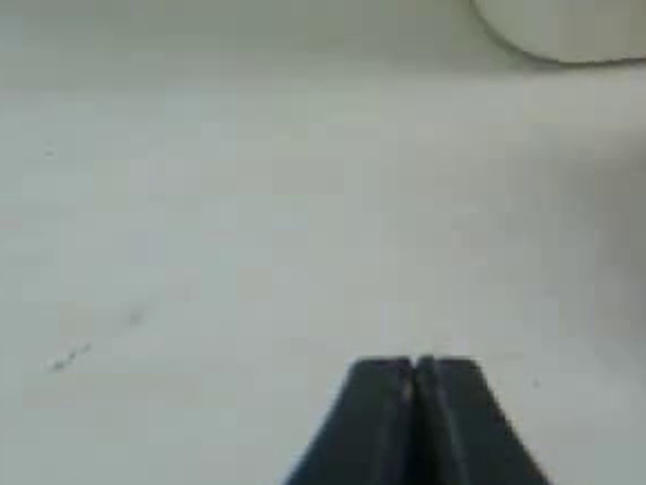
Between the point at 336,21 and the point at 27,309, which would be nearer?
the point at 27,309

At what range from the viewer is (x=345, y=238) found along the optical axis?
1.407 ft

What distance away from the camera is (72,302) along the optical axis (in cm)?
40.9

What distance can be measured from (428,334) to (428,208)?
60mm

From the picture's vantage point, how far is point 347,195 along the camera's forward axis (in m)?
0.443

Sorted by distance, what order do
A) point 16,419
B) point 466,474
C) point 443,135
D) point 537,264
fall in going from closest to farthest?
point 466,474 → point 16,419 → point 537,264 → point 443,135

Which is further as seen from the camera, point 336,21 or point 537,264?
point 336,21

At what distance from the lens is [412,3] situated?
523 mm

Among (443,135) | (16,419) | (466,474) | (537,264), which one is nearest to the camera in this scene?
(466,474)

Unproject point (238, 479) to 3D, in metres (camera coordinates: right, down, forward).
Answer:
(-0.027, 0.075, 0.364)

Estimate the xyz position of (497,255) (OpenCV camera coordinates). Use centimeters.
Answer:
(6.7, 0.5, 42.4)

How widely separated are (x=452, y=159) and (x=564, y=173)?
0.047 metres

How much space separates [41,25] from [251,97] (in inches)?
4.22

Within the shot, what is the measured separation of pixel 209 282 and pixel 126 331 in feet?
0.113

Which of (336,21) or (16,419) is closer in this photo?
(16,419)

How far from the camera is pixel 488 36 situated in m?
0.508

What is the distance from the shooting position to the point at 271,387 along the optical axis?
0.386 m

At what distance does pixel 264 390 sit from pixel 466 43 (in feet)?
0.674

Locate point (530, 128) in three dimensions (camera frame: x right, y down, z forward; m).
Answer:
(0.090, -0.049, 0.469)

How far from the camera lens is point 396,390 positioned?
0.353 ft

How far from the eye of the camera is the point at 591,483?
0.362 metres

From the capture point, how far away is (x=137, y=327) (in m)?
0.402

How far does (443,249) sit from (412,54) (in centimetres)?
11.6
